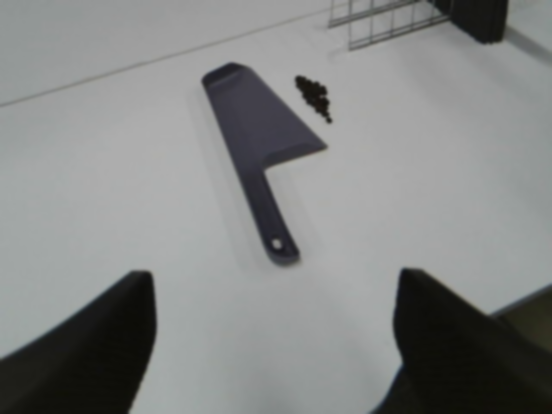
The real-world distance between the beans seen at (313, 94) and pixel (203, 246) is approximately 277 millimeters.
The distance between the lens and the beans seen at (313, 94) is 600 millimeters.
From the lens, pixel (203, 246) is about 448 millimeters away.
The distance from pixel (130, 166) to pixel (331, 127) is 262 millimeters.
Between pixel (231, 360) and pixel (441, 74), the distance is 475 millimeters.
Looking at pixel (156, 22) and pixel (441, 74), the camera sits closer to pixel (441, 74).
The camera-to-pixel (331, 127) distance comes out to 554 millimeters.
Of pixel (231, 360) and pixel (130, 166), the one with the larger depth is pixel (130, 166).
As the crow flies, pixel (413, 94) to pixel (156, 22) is 490 millimeters.
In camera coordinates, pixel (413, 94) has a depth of 582 millimeters.
